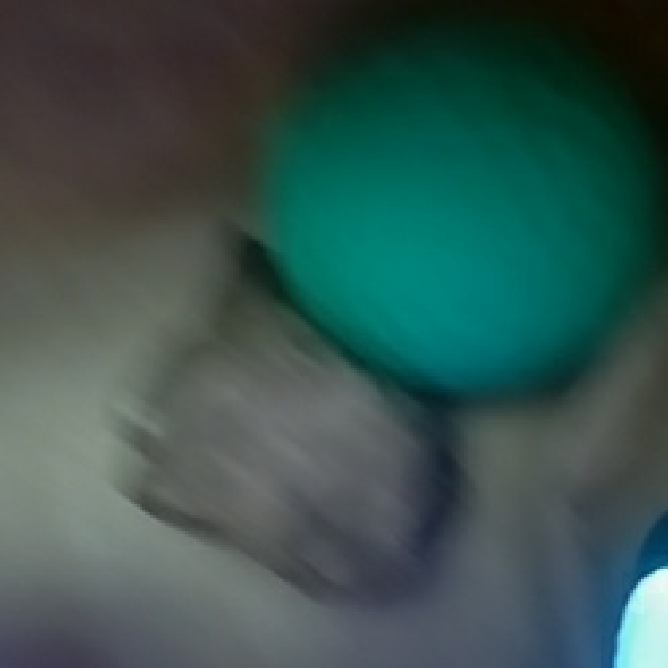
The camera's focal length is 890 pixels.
In the real world, how wide is the ball near [468, 178]?
4.0 cm or so.

